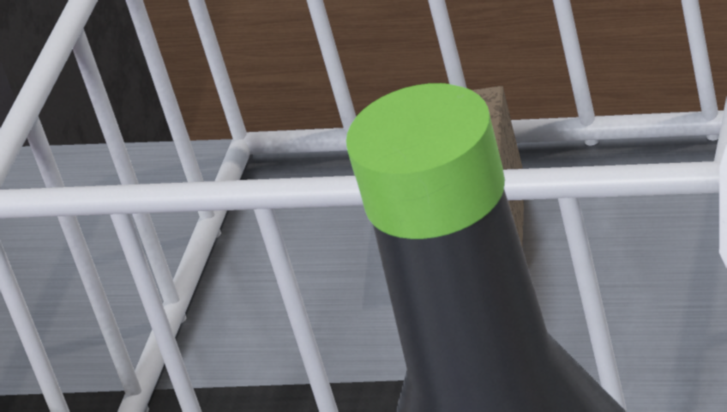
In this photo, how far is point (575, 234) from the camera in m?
0.773

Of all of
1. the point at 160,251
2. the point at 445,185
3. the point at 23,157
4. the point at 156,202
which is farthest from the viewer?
the point at 23,157

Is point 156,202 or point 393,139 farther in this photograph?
point 156,202

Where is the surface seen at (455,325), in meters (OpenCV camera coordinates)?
(0.019, 0.025, 0.538)

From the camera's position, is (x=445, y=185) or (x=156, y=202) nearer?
(x=445, y=185)

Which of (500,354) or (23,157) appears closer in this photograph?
(500,354)

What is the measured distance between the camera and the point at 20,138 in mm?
848

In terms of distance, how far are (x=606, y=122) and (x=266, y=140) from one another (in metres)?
0.142

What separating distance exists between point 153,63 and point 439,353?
44.3 cm

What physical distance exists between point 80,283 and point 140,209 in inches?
8.57

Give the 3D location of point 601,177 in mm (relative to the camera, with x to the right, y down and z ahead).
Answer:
(70, -8, 757)

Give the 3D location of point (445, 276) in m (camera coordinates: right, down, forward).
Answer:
(0.017, 0.015, 0.530)

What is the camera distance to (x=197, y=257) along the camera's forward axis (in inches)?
39.20

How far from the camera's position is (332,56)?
1.011 metres

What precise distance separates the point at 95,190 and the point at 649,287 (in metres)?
0.230

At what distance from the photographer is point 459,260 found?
52.8 cm

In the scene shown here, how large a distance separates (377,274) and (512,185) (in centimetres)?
21.9

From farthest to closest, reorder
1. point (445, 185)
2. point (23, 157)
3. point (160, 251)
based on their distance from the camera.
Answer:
point (23, 157) > point (160, 251) > point (445, 185)

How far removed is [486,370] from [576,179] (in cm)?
22.1

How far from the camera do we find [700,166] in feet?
2.456

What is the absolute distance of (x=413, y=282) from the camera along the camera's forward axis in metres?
0.534

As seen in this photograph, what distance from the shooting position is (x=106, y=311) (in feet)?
2.999

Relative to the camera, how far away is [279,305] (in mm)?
977
